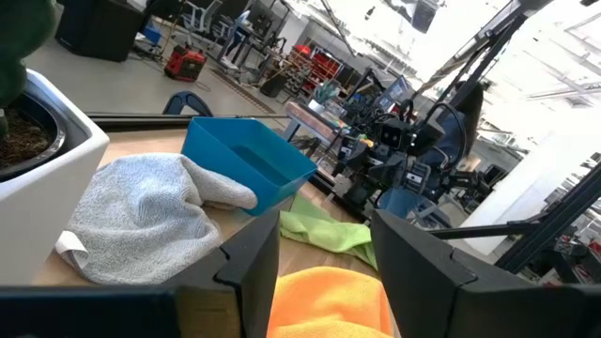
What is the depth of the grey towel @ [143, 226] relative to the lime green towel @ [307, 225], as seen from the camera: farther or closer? closer
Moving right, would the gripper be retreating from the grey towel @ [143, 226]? yes
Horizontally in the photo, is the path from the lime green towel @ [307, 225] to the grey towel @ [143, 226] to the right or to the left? left
